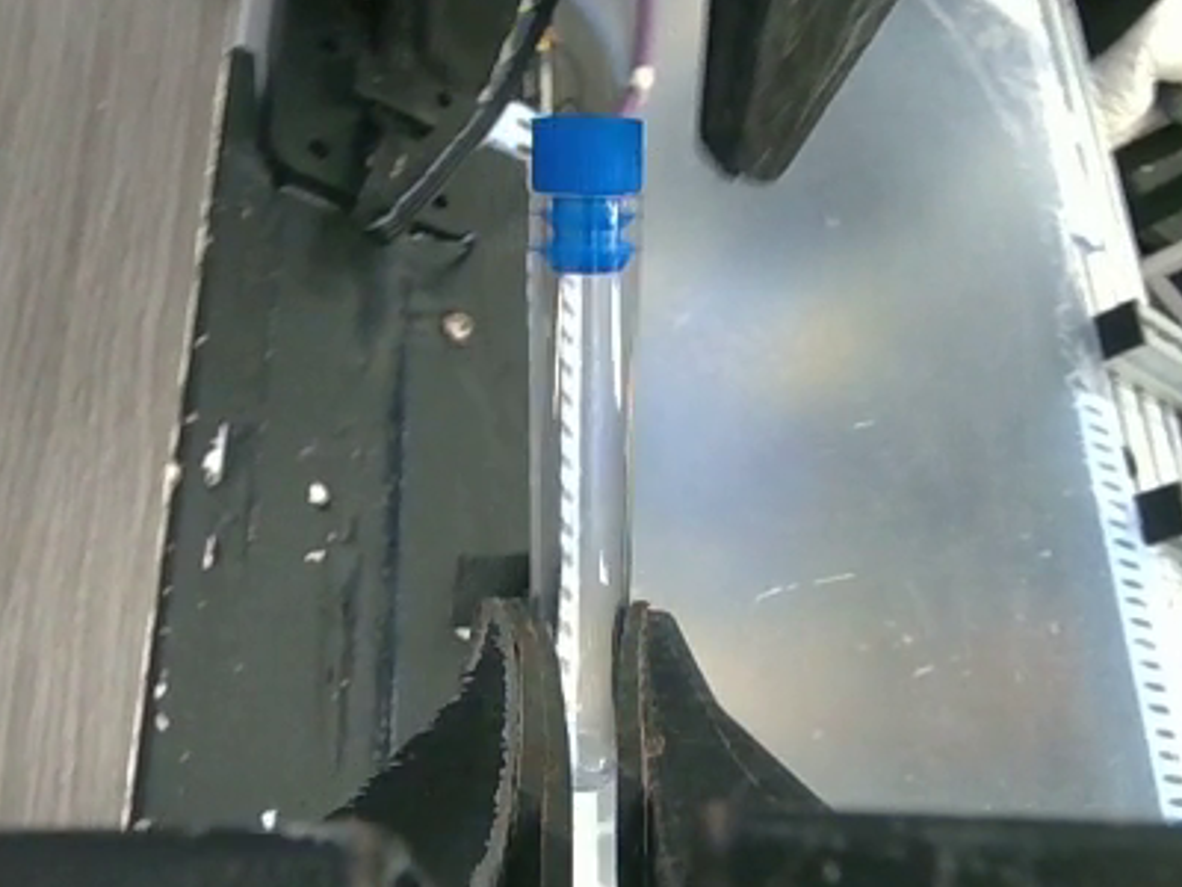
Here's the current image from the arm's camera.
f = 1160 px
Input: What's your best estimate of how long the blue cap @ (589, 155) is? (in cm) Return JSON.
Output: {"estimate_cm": 1.2}
